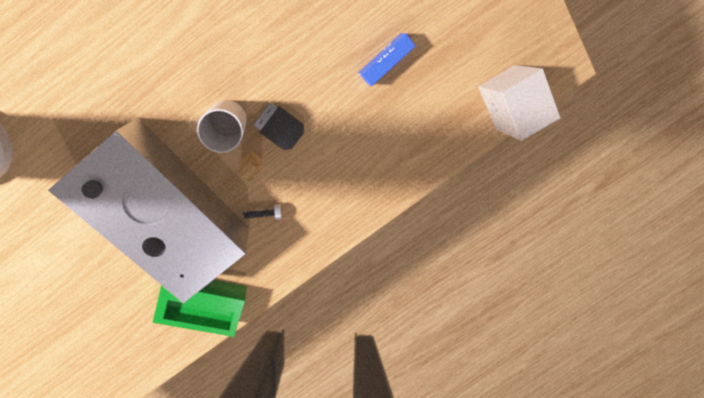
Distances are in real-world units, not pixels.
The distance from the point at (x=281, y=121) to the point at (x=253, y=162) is 2.2 inches.
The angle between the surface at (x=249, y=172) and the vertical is 90°.
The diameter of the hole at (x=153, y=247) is 0.9 inches.
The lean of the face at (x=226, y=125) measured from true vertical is 90°.
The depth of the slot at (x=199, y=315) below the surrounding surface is 0.7 inches.
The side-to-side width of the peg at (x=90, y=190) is 0.6 inches.
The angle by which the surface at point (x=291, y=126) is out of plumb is 90°.
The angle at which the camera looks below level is 68°.
